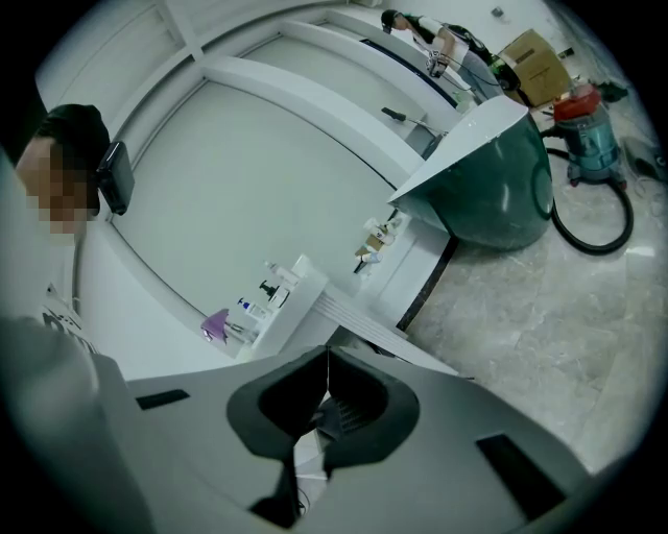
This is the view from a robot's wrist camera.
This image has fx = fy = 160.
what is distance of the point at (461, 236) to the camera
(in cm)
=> Close to 60.4 cm.
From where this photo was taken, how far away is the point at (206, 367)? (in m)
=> That's 0.762 m.
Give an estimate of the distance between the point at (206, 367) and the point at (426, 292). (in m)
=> Best guess: 1.521 m.
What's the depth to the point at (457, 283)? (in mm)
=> Roughly 795 mm.
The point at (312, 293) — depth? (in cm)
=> I'd say 31.4 cm.
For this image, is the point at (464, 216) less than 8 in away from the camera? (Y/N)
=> N
